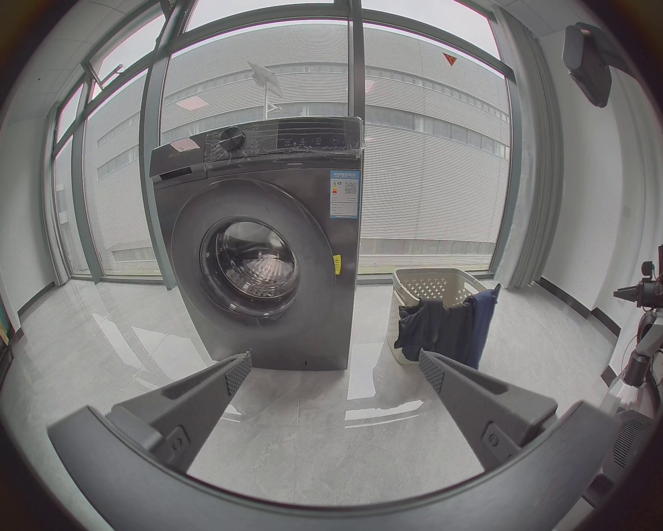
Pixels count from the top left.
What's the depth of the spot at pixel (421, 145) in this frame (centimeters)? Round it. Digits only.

101

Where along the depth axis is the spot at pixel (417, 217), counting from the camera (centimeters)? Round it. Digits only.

122

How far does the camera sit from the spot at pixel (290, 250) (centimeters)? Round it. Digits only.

44

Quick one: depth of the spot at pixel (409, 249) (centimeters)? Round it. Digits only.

131

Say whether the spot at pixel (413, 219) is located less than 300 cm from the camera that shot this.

Yes.

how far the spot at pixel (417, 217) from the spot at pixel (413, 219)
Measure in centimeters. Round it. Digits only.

3

